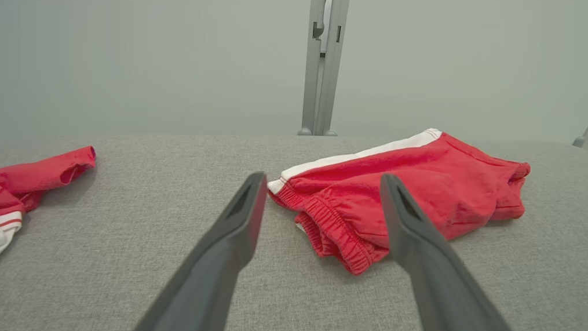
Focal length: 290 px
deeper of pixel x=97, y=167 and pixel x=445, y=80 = Pixel x=445, y=80.
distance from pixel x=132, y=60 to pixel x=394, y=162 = 616 mm.
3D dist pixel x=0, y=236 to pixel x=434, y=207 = 351 mm.
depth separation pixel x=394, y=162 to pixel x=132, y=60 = 313 mm.
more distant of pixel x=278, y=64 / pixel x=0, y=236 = Pixel x=278, y=64.
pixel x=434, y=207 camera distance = 234 mm.
